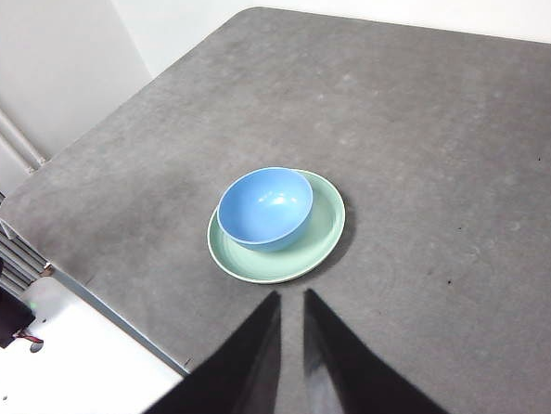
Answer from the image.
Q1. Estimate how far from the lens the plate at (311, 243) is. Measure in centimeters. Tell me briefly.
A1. The plate at (311, 243) is at a depth of 56.5 cm.

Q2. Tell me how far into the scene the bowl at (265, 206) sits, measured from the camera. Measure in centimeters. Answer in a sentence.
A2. The estimated depth of the bowl at (265, 206) from the camera is 61.9 cm.

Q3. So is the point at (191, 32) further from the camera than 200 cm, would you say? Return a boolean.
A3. false

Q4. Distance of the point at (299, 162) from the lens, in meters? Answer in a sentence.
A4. The estimated depth of the point at (299, 162) from the camera is 0.683 m.

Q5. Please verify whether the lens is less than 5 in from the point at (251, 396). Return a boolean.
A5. true

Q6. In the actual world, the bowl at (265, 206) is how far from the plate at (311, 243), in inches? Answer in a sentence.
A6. In the real scene, the bowl at (265, 206) and the plate at (311, 243) are separated by 3.8 in, point to point.

